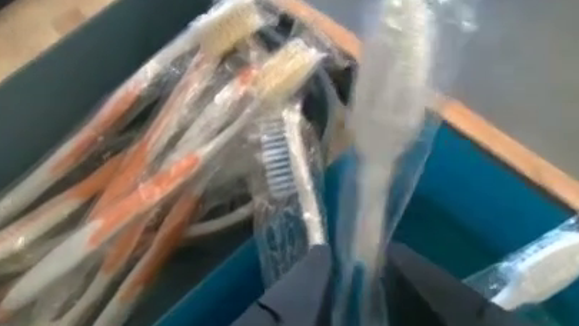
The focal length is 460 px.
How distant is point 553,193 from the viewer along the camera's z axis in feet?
0.711

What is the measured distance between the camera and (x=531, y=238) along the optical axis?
18.4 centimetres

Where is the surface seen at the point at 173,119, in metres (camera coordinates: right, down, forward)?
(-0.052, -0.020, 0.214)

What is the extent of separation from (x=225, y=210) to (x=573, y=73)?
1339 millimetres

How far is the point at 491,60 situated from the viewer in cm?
131.3

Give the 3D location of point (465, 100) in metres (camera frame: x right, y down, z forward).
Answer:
(0.492, -0.173, 1.263)

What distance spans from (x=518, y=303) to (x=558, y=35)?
143.6 centimetres

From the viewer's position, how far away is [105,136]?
0.725ft

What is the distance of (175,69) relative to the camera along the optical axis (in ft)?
0.700

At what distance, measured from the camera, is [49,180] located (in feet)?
0.743

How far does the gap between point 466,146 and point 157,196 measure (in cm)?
13.1

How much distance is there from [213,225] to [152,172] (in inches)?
1.46

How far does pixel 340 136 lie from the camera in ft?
0.609

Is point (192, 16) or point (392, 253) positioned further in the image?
point (192, 16)

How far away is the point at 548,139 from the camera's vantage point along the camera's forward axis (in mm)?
1159

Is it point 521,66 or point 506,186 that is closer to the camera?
point 506,186

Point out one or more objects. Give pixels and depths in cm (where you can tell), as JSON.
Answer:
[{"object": "clear-wrapped pale blue toothbrush", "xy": [389, 66]}, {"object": "grey bin", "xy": [67, 137], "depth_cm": 22.4}, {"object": "blue bin", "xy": [468, 222], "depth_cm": 21.6}]

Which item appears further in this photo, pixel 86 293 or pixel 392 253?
pixel 86 293
